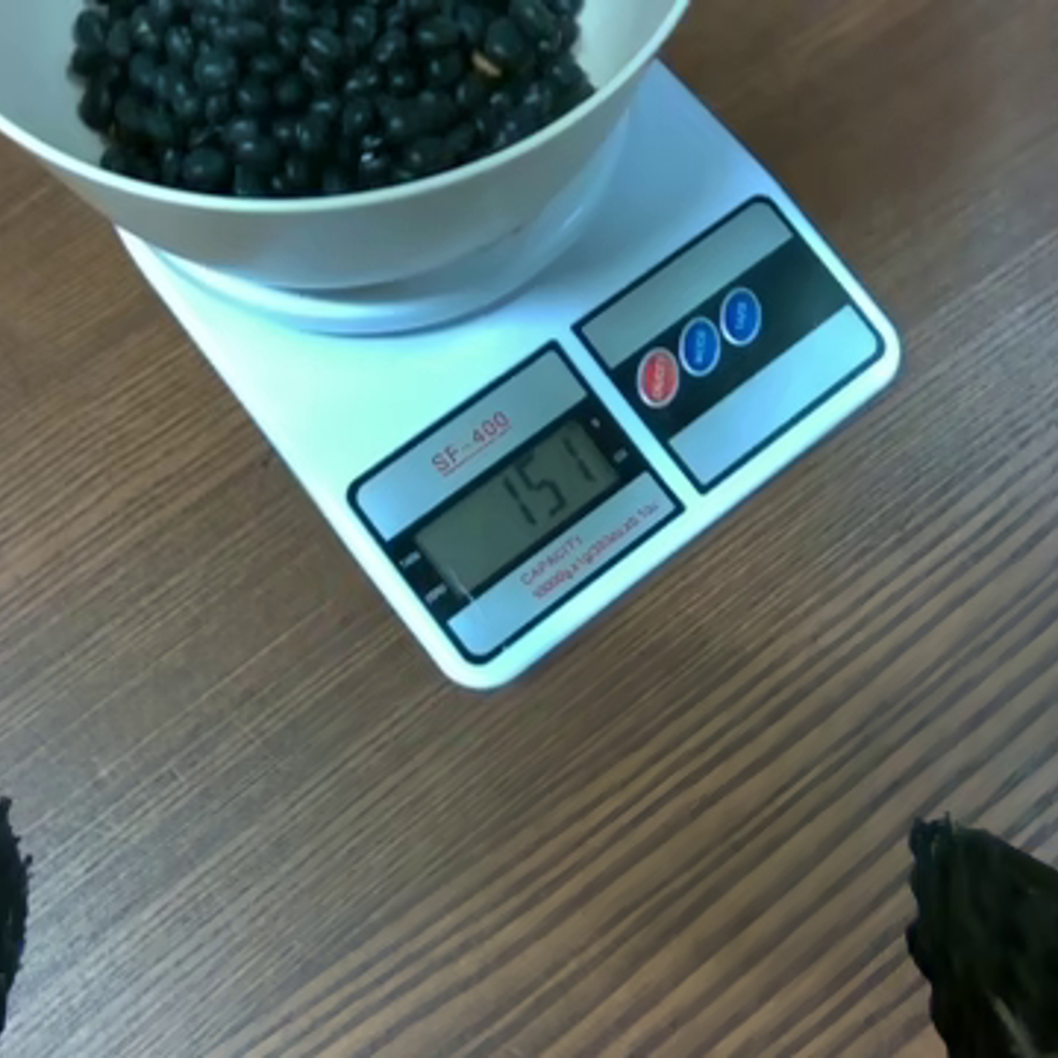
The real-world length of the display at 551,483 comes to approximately 5.1 cm.
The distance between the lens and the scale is 24.4 cm.
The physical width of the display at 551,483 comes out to 2.1 cm.
